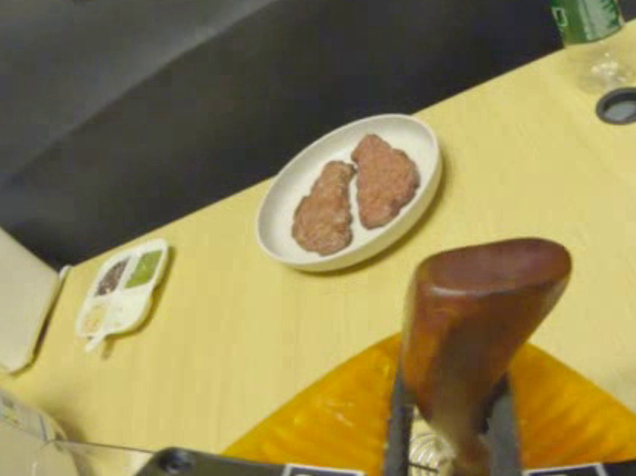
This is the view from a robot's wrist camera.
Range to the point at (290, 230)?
roughly 0.492 meters
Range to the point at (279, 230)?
roughly 0.497 meters
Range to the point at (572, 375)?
roughly 0.114 meters
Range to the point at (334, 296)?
roughly 0.407 meters
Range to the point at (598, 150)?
roughly 0.337 meters
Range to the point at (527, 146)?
roughly 0.391 meters
